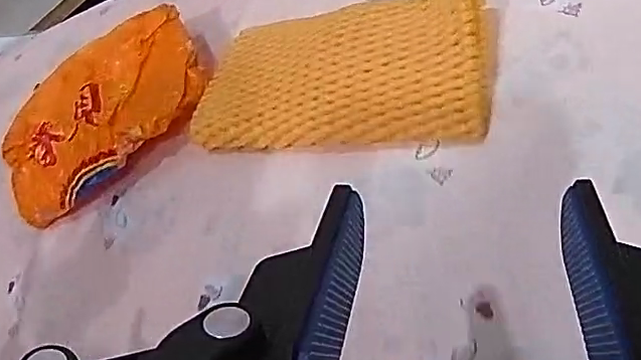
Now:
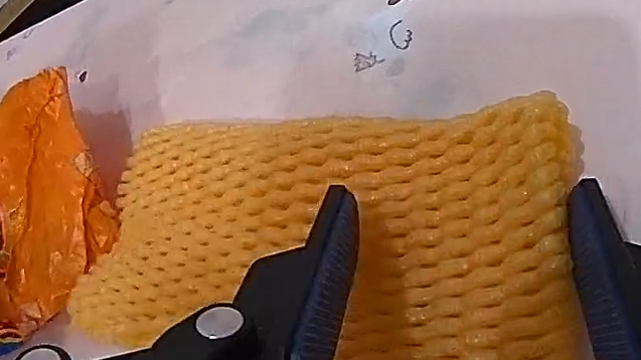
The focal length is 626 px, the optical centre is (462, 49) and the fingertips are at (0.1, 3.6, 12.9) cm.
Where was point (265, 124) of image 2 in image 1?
[322, 10]
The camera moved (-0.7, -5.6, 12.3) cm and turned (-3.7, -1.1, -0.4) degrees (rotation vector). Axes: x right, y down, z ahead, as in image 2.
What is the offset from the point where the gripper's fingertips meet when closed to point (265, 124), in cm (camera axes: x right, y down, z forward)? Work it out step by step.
Match in image 1: (322, 10)
Lens distortion: small
Without the rotation = (322, 10) rotated by (3.7, 1.1, 0.4) degrees = (334, -31)
Parallax in y = -31 - 124 = -155 px
Pixels from centre = -31 - 49 = -80 px
Depth = (focal length * move down - pixels from centre * move ahead) / parallax = (626 * (-5.6) - (-80) * 12.3) / (-155) = (-3505.6 - (-984)) / (-155) = -2521.6 / (-155) = 16.3 cm
Right of the camera ≈ -5.3 cm
Down from the camera ≈ 2.0 cm
From the fingertips = (right, down, depth) - fingertips = (-5.3, 2.0, 16.3) - (0.1, 3.6, 12.9) = (-5.4, -1.6, 3.4) cm
Between the fingers? no
